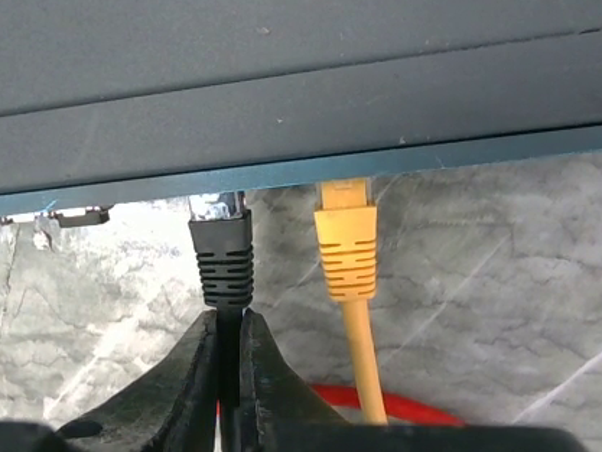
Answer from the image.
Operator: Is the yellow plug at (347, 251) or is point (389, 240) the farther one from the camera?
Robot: point (389, 240)
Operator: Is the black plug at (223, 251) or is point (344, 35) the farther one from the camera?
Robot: the black plug at (223, 251)
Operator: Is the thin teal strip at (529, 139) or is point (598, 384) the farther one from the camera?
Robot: point (598, 384)
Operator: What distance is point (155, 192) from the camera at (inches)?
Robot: 4.4 in
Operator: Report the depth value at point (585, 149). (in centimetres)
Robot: 10.7 cm
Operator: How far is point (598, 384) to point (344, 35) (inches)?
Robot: 4.8 in
